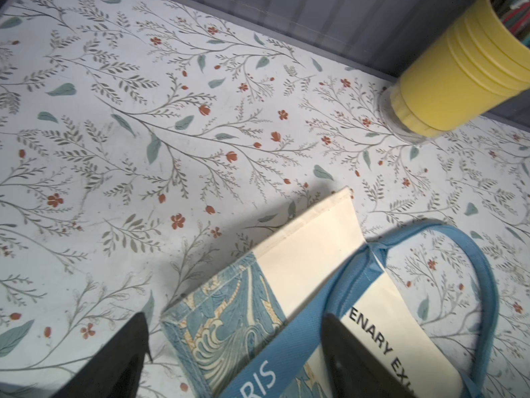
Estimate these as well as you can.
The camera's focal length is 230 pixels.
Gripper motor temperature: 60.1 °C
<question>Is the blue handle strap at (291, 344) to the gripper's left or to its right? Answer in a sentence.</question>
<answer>Relative to the end effector, the blue handle strap at (291, 344) falls on the right.</answer>
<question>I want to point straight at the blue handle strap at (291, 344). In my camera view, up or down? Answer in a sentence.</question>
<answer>Per the wrist feed, pointing the jaws at the blue handle strap at (291, 344) needs a move down.</answer>
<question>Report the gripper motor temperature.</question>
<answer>The gripper motor temperature is 60.1 °C.</answer>
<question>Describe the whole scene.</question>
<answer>A cream and blue printed fabric item with a blue strap lies on a white surface patterned with leafy branches and small reddish flowers. A yellow cup-like container with thin items in it stands near the upper right corner, and a grey ridged surface runs along the top. Dark, blurry gripper fingers reach in from the bottom.</answer>
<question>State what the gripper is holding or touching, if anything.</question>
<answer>Possibly a blue strap; contact is unclear</answer>
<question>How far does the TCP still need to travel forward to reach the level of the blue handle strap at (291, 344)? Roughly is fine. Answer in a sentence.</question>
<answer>Projected onto the approach axis, the distance from the fingertips to the blue handle strap at (291, 344) comes to 69 millimeters.</answer>
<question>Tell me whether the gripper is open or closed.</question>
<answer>Open</answer>
